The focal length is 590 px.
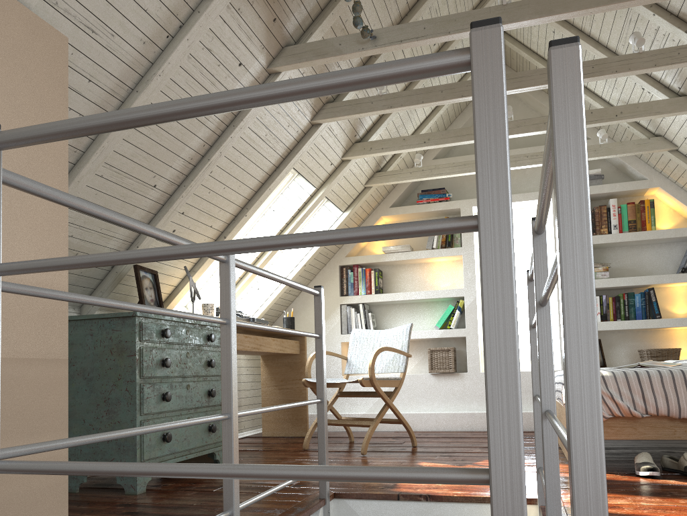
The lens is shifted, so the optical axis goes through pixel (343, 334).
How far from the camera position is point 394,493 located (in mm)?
2321

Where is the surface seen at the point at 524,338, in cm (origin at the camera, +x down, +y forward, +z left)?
(3, 490, -150)

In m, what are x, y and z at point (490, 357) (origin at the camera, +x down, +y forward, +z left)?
(0.02, 0.56, -0.14)

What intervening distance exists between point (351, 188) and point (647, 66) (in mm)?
2054

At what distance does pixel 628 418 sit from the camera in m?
2.68

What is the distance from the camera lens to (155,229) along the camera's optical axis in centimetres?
127

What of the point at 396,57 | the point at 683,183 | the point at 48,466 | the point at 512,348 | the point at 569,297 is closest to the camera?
the point at 512,348

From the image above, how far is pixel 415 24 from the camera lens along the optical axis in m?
2.51

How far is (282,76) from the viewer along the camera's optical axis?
109 inches

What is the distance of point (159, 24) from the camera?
83.5 inches

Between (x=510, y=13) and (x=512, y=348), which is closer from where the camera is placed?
(x=512, y=348)

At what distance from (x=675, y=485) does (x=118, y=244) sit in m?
2.65

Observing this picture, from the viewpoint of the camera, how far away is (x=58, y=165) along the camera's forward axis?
1.77 m

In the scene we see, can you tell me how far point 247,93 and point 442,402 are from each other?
13.9ft

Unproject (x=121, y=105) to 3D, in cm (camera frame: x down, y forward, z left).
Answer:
(-88, 225, 85)

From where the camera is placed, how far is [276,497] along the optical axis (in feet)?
7.60

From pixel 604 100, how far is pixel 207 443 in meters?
3.43

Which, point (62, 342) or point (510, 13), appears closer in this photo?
point (62, 342)

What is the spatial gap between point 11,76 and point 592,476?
1.77 meters

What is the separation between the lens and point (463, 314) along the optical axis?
16.1 feet

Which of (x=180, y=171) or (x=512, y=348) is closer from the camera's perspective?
(x=512, y=348)

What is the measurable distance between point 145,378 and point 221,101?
2063mm

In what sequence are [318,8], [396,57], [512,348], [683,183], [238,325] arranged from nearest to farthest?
[512,348]
[238,325]
[318,8]
[396,57]
[683,183]
